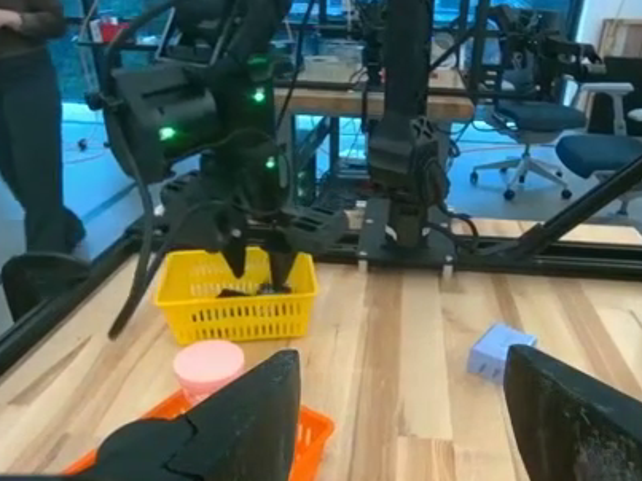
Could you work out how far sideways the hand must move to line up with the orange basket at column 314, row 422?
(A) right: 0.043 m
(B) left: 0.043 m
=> B
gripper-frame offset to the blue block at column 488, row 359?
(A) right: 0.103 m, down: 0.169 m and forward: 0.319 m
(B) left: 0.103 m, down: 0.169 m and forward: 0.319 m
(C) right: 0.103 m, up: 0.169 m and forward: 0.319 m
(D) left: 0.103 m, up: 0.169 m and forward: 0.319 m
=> A
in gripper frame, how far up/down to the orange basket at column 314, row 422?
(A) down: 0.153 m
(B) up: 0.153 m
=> A
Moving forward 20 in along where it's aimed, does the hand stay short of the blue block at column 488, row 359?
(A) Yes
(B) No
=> B
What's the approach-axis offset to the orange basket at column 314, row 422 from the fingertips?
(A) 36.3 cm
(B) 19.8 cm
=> B
